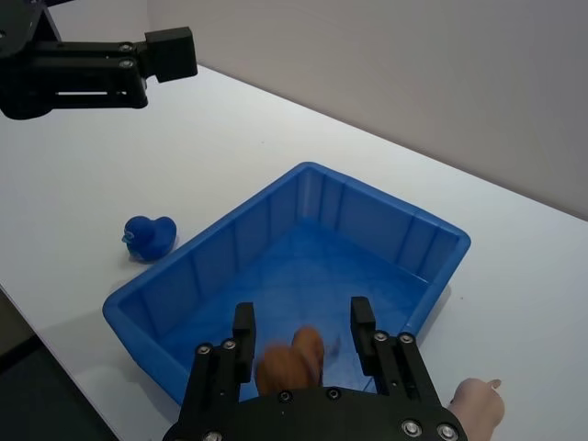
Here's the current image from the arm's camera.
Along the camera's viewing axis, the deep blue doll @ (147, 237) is 34.4cm out.
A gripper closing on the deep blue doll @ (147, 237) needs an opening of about 4.9cm.
